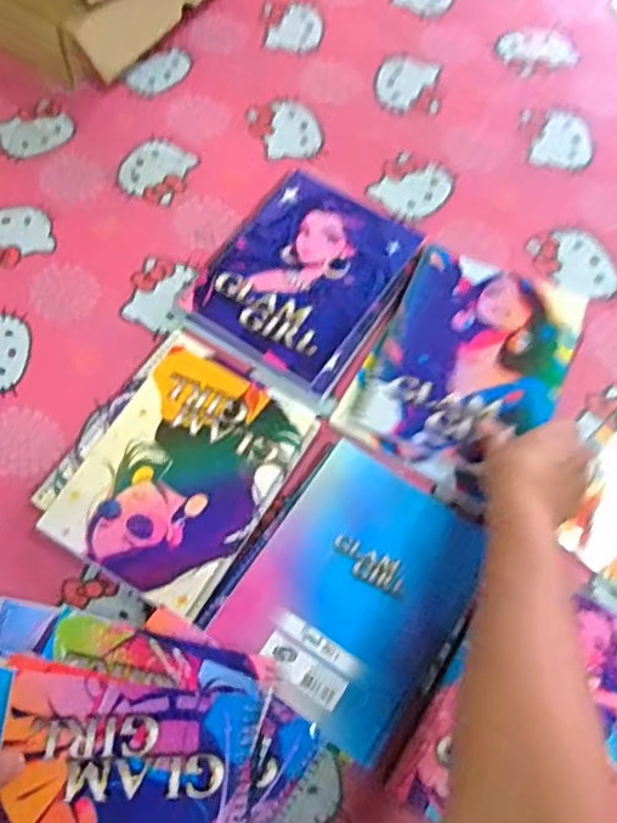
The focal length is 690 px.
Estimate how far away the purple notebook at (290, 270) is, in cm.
64.3
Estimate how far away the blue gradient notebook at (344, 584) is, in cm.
52.2
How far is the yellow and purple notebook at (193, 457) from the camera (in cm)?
57.0
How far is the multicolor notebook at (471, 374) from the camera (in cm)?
59.3
